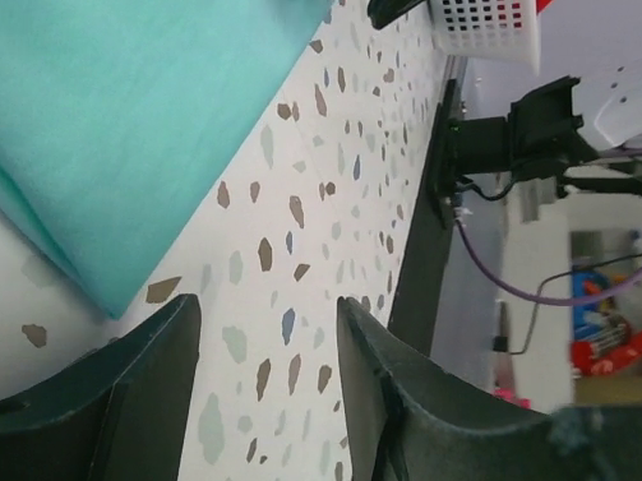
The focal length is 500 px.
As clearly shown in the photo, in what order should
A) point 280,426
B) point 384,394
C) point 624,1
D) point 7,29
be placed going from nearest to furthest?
point 384,394 → point 7,29 → point 280,426 → point 624,1

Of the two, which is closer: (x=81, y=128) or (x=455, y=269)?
(x=81, y=128)

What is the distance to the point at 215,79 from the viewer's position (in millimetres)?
186

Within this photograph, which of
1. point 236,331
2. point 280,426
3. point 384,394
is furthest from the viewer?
point 280,426

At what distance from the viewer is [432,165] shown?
523 millimetres

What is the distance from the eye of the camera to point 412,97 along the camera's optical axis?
0.481 metres

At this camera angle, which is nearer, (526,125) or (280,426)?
(280,426)

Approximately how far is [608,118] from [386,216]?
0.236 metres

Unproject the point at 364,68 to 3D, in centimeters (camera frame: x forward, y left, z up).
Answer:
(35.8, -3.1, 12.5)

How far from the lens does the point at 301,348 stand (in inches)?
10.60

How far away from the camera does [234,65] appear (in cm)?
19.7

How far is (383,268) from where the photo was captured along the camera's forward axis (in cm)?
39.4

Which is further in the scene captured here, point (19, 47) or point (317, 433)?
point (317, 433)

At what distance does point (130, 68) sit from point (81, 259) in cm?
6.1

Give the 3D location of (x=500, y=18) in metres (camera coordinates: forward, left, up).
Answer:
(0.515, -0.186, 0.230)

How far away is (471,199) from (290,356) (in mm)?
507

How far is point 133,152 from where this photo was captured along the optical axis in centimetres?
15.0

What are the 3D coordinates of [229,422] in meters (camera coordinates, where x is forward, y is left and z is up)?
(0.209, 0.039, -0.076)

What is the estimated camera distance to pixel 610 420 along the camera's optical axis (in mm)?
35

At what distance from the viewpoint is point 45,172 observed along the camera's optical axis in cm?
12.2

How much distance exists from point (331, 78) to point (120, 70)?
18.0cm

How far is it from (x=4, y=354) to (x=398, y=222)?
1.137ft

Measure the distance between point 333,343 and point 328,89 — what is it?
6.10 inches
